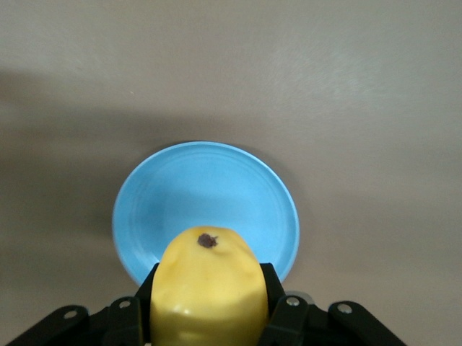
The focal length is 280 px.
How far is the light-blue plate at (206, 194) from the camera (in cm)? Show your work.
Real size ~ 18.9 cm
Edges: (112, 214), (295, 209)
Size in the image = sqrt((295 - 112)**2 + (214 - 209)**2) = 183 px
Depth = focal length * real size / size in the image = 280 * 18.9 / 183 = 28.9 cm
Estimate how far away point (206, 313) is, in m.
0.11
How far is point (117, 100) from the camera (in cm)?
28.4
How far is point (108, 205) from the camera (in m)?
0.31
